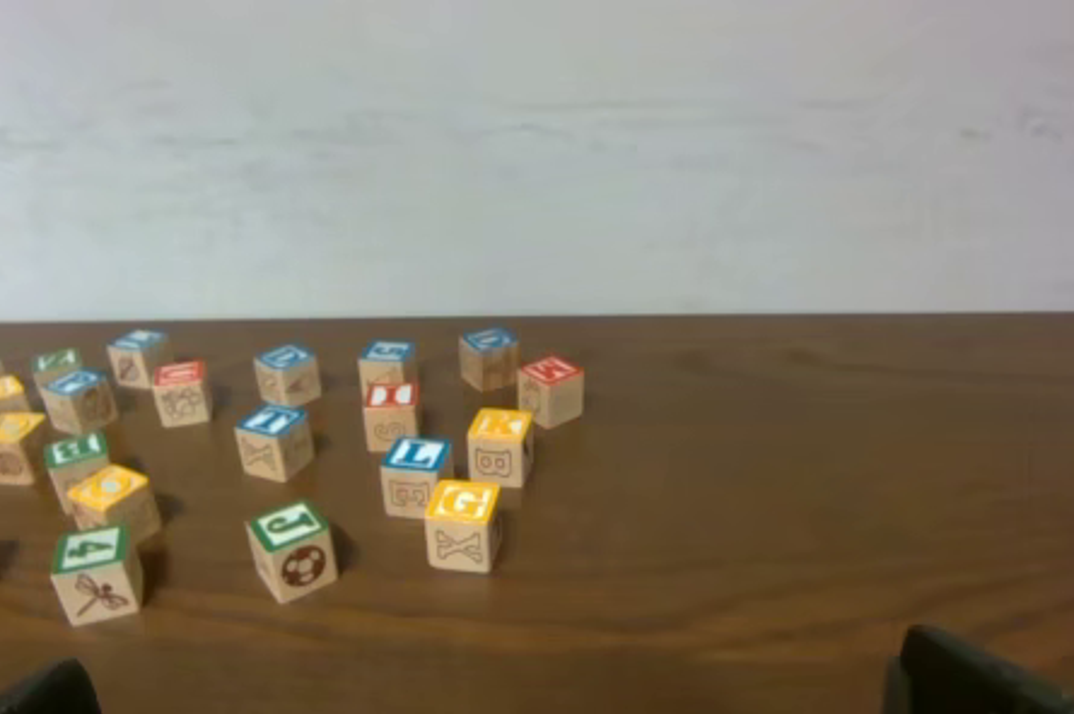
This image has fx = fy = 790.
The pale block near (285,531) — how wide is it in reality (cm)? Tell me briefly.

Something like 3 cm.

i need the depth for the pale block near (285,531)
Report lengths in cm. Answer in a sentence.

It's about 35 cm away.

